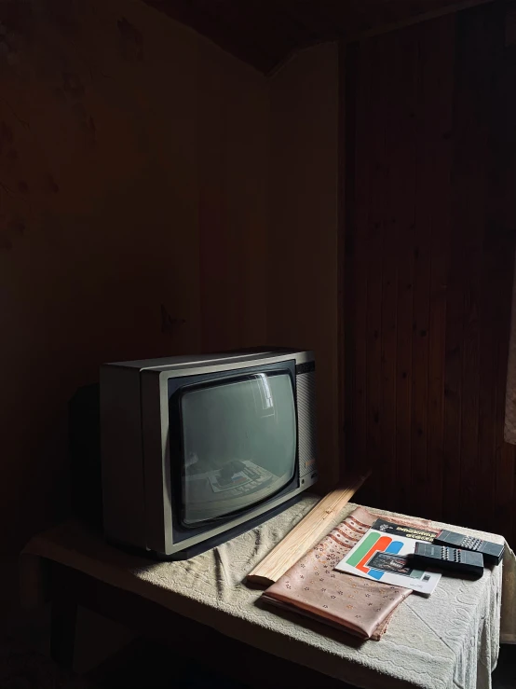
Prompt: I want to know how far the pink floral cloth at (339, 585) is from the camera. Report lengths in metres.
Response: Estimated at 1.701 metres.

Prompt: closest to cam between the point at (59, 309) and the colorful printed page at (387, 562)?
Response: The colorful printed page at (387, 562), by the look of it.

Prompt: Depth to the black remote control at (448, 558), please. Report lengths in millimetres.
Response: 1769 millimetres, roughly.

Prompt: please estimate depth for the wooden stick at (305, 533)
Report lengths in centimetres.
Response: 191.9 centimetres, roughly.

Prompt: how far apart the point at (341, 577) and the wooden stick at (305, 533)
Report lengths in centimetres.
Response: Close to 20.1 centimetres.

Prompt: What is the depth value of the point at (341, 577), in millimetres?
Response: Estimated at 1739 millimetres.

